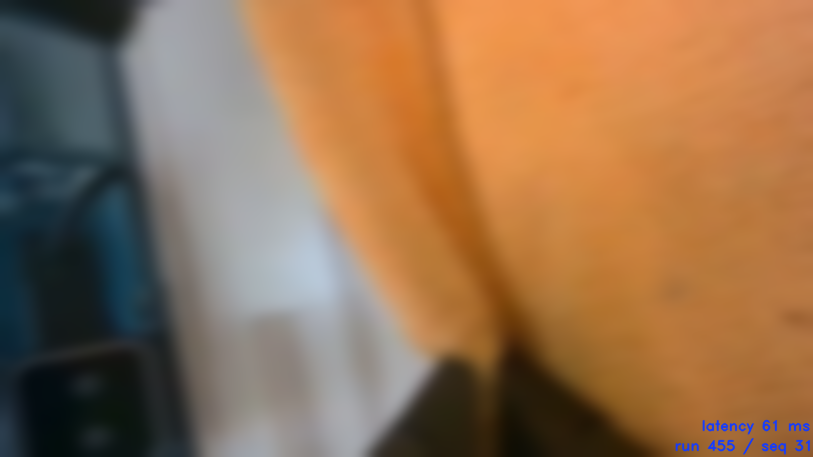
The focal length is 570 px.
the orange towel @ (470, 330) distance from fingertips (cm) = 1.7
